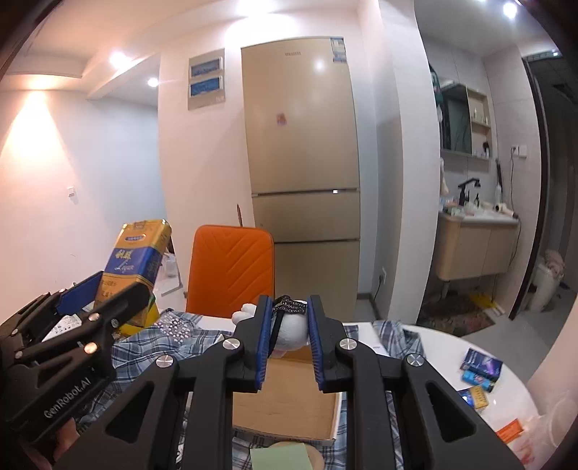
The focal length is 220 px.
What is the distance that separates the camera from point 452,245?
3.489 feet

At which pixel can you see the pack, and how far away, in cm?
(137, 250), 14.5 cm

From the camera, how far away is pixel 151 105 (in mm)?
2487

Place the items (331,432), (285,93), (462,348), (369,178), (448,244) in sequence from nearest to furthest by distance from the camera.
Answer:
(331,432)
(462,348)
(285,93)
(448,244)
(369,178)

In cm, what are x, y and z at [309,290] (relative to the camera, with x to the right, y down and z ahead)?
(11.2, 24.9, 117.9)

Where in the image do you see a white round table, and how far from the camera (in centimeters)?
[452,347], 34.5 centimeters

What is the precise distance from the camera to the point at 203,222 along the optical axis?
5.463 feet

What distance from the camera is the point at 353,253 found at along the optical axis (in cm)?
108.5

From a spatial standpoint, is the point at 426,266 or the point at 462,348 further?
the point at 426,266

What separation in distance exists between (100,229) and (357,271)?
2796 mm

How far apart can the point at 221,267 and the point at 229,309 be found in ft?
0.51

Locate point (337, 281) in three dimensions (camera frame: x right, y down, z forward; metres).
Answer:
(0.257, 0.196, 1.145)

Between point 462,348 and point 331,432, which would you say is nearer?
point 331,432

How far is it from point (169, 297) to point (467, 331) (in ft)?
8.68

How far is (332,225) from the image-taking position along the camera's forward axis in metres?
1.05

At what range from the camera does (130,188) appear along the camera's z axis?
2436 mm

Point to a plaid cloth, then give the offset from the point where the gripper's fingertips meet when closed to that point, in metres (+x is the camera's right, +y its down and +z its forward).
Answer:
(152, 344), offset (-0.299, 0.182, 0.252)

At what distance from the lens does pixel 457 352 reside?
32.9 cm

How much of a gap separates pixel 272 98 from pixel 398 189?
80.1cm

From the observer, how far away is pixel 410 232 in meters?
1.08

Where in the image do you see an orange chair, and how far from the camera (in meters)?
(231,271), 0.705 meters

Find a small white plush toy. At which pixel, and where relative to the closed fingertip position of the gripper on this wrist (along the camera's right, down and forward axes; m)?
(291, 331), offset (0.000, 0.006, -0.026)
